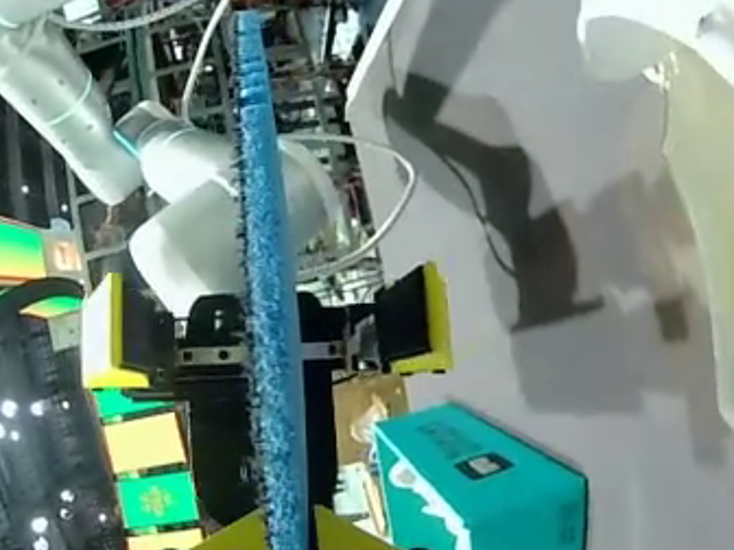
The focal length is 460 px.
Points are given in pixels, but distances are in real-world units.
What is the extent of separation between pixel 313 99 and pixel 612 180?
2.672 meters

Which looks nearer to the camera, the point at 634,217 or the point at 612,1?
the point at 612,1

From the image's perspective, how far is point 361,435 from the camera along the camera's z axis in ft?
9.898

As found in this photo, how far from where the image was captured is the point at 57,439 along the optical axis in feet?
15.996

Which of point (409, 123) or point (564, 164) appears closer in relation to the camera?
point (564, 164)

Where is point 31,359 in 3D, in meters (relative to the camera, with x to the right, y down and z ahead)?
(-4.298, 0.952, 4.750)

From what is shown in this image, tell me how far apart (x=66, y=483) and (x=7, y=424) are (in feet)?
4.230

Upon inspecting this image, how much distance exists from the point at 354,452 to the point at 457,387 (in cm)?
267.8

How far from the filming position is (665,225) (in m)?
0.276

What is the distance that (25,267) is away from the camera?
4.124 meters

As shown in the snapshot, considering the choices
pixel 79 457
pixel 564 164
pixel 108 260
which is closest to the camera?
pixel 564 164

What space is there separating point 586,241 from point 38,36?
1.816 ft

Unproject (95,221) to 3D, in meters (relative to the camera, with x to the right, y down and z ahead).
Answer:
(-1.573, -0.363, 2.374)

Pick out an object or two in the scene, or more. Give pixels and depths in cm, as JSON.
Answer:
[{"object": "insole", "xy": [271, 256], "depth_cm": 7.9}]

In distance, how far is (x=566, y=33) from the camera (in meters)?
0.319

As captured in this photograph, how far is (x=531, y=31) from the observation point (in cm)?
36.0

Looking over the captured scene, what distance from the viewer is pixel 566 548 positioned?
385 mm

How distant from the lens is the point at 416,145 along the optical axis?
0.689m
